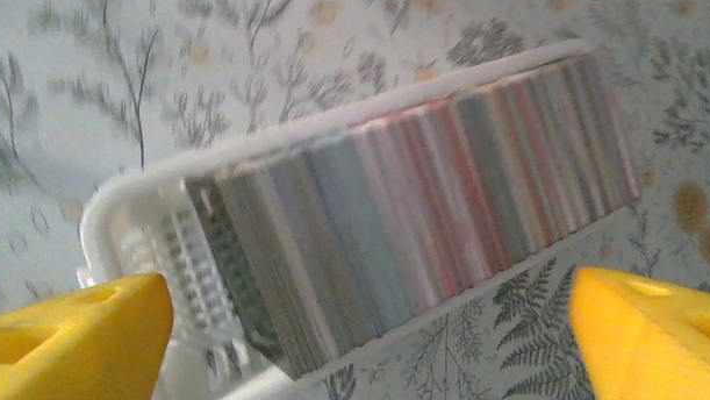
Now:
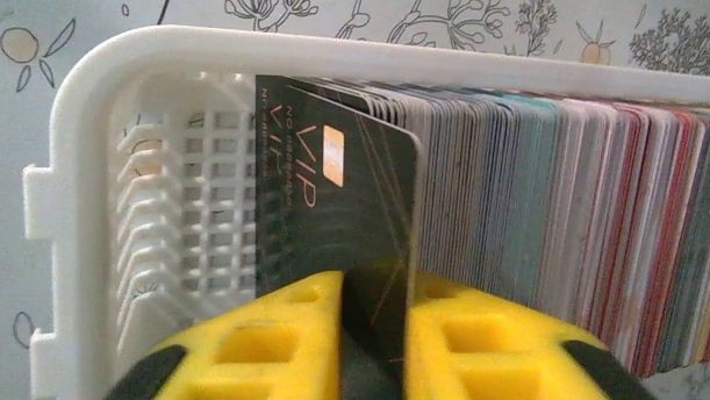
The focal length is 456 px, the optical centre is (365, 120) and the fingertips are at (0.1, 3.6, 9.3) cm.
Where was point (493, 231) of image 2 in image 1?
[339, 222]
